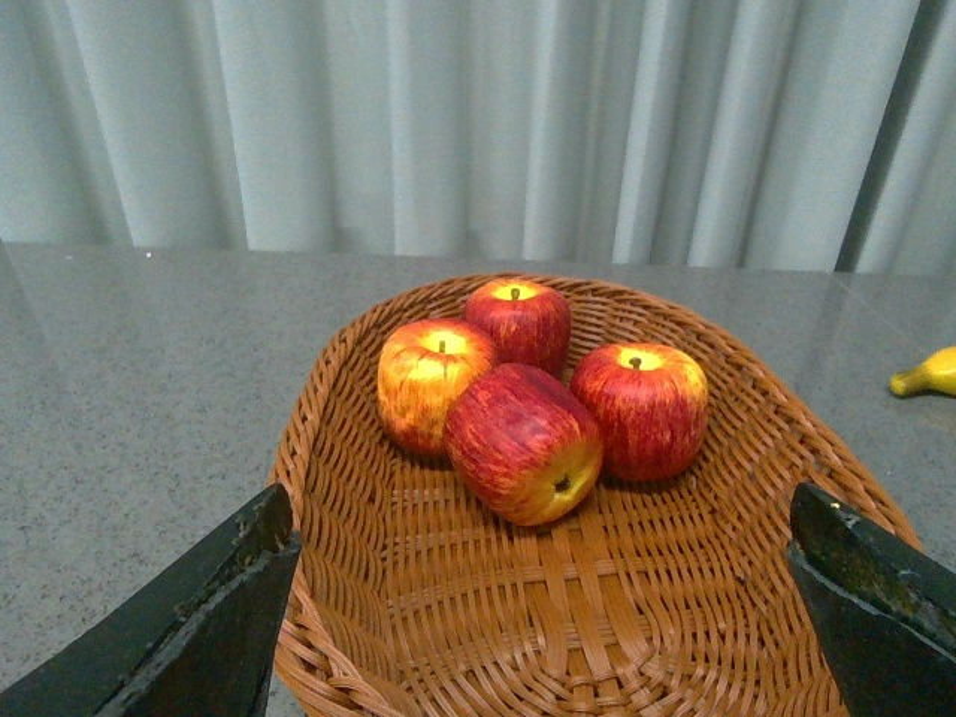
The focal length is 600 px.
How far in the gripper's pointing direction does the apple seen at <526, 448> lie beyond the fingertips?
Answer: 124 mm.
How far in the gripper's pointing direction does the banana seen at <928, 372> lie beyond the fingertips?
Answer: 279 mm.
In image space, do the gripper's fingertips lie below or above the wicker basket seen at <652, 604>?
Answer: Above.
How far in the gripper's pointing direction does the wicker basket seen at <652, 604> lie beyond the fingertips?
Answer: 90 mm.
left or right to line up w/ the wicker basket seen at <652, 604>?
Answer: Right.
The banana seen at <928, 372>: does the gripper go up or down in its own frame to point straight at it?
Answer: Down.
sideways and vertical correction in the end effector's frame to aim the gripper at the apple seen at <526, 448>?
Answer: Right by 12 mm and down by 87 mm.
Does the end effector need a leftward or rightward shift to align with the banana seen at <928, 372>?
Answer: Right.
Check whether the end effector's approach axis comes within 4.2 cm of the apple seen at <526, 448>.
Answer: No.
